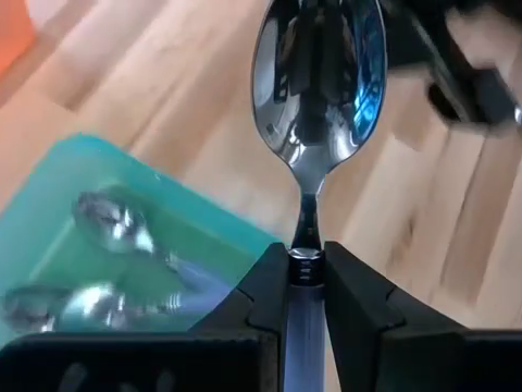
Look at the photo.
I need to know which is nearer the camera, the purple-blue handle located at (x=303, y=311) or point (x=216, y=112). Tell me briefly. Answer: Looks like the purple-blue handle located at (x=303, y=311).
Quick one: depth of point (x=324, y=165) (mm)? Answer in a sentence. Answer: I'd say 96 mm.
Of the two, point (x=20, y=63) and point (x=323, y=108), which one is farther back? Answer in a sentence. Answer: Point (x=20, y=63) is farther.
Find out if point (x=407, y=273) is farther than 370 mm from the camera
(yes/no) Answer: No
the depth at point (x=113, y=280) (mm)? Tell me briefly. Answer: 239 mm, roughly.
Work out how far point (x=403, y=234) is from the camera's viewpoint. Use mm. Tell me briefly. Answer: 280 mm.
